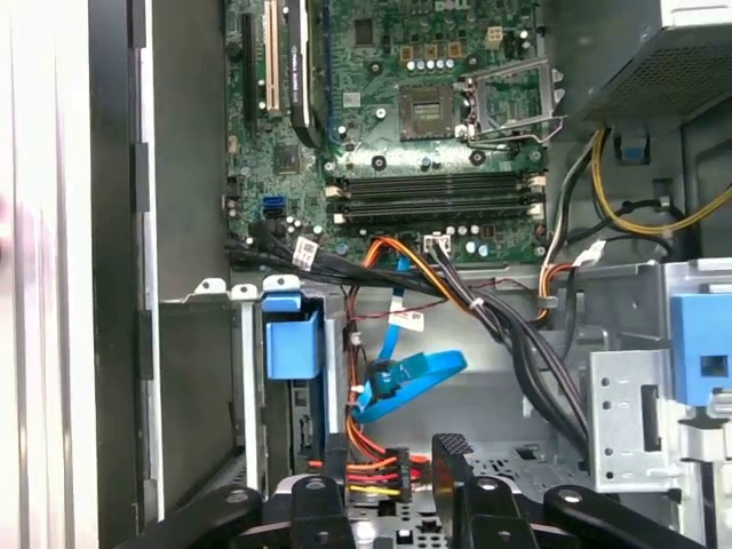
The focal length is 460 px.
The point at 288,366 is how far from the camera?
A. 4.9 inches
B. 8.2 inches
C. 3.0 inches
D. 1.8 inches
B
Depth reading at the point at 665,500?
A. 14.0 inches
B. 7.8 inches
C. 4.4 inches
B
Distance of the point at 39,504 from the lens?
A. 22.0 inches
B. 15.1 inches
B
